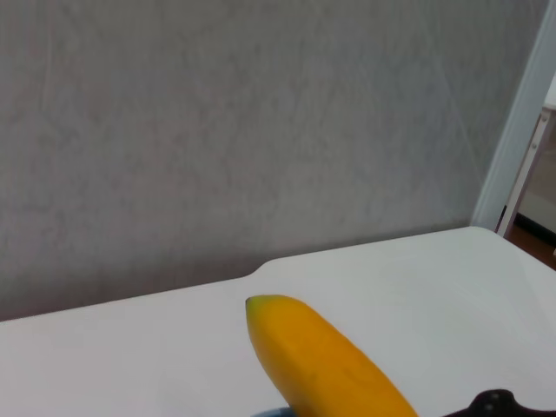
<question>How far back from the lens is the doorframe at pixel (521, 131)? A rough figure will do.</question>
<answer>about 74 cm</answer>
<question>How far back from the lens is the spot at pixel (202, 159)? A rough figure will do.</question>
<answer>about 55 cm</answer>
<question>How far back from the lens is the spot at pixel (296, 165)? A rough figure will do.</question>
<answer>about 61 cm</answer>
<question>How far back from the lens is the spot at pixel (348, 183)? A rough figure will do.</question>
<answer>about 65 cm</answer>
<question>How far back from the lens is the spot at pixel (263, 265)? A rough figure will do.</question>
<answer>about 64 cm</answer>
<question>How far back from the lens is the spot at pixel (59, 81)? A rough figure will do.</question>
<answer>about 46 cm</answer>
